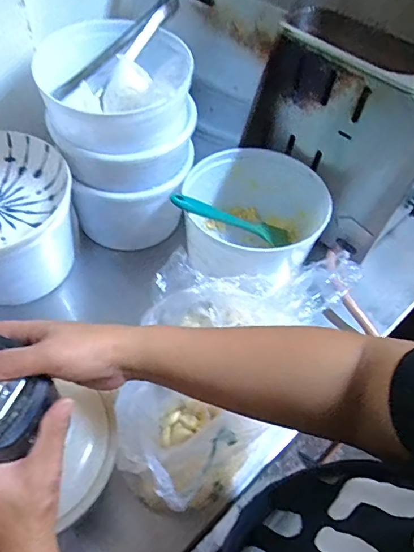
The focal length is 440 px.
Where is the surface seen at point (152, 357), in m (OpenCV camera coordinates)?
(-0.044, 0.065, 0.350)

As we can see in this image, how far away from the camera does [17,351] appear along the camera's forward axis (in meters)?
0.323

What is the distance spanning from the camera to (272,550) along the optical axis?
27.8 cm

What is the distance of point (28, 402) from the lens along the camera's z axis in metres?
0.332

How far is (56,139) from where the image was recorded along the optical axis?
0.605 m

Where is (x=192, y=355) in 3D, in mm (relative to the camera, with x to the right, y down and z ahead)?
(-12, 64, 354)

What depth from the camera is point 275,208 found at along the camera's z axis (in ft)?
2.502

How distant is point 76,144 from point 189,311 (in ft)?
0.878

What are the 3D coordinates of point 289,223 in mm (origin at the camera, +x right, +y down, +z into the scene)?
(139, -89, 766)

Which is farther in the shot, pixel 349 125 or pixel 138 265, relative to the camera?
pixel 138 265

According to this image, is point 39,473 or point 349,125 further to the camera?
point 349,125

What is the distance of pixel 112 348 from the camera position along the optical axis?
341 millimetres

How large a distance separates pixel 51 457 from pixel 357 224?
562 mm

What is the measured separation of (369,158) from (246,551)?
52.4 centimetres

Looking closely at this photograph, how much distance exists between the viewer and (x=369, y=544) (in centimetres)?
24.1

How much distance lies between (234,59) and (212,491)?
581 millimetres

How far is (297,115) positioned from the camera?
26.51 inches

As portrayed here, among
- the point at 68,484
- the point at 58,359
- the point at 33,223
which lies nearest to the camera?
the point at 58,359

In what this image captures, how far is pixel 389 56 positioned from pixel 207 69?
0.317 metres

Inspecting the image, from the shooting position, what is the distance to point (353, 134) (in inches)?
24.58

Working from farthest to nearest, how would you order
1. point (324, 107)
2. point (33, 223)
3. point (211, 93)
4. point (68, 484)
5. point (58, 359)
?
1. point (211, 93)
2. point (324, 107)
3. point (33, 223)
4. point (68, 484)
5. point (58, 359)

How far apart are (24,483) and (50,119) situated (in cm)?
45.7

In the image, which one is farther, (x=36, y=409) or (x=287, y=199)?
(x=287, y=199)
